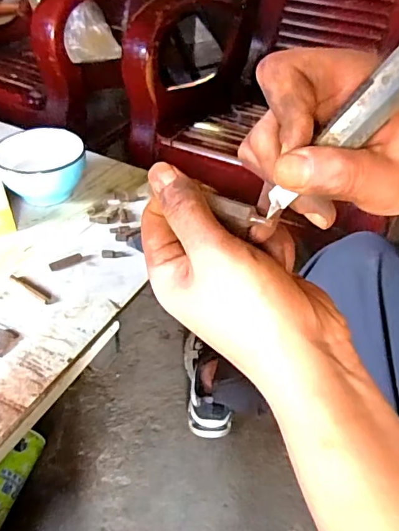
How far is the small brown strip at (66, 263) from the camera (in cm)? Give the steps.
Opposite edges: (49, 268), (83, 256)
True span: about 4.9 cm
Apparent span = sqrt((83 - 49)^2 + (268 - 256)^2) = 36 px
Focal length: about 470 px
Distance = focal length * true span / apparent span = 470 * 4.9 / 36 = 64.0 cm
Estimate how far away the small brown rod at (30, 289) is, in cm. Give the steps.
Opposite edges: (12, 274), (51, 302)
True span: about 6.2 cm
Apparent span = sqrt((51 - 12)^2 + (302 - 274)^2) = 48 px
Distance = focal length * true span / apparent span = 470 * 6.2 / 48 = 60.7 cm
